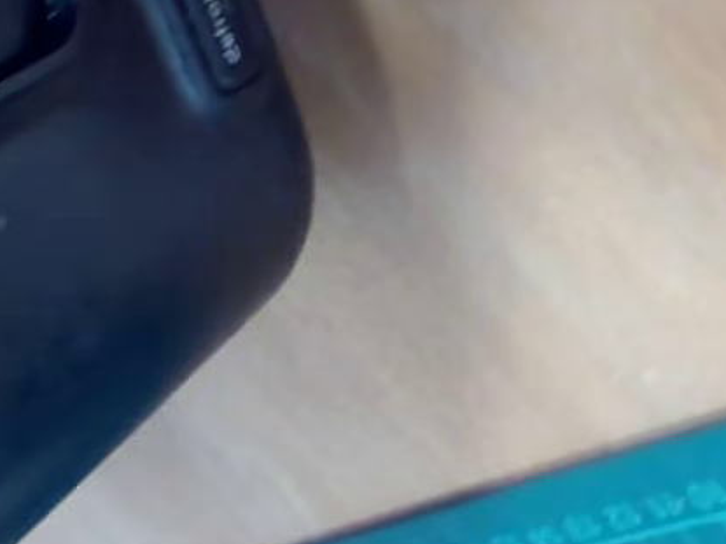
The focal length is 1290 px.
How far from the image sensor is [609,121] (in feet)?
0.97

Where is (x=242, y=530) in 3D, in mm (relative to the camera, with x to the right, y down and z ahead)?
(-42, 90, 461)

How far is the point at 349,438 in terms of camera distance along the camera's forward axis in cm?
40.5

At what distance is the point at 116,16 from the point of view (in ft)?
0.81

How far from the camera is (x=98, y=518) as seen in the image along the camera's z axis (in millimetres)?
502

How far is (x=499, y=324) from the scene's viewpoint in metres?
0.35

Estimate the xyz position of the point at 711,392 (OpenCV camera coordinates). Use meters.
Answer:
(0.087, 0.031, 0.323)

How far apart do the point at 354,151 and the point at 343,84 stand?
0.02 meters

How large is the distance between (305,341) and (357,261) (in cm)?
4.1

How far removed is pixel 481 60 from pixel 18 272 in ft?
0.41

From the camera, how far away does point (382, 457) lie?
40.3 cm

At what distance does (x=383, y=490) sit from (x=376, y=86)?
14.4 cm

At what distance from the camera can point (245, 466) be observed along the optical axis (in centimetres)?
44.0

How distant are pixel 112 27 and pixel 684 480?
0.19 metres

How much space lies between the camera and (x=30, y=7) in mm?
235

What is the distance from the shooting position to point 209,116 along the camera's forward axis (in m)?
0.27

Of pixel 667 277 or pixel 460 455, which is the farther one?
pixel 460 455

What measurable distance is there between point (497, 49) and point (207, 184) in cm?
7.9

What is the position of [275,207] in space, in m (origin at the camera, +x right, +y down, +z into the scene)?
(-0.019, -0.014, 0.290)

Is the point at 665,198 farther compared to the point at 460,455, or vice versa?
the point at 460,455
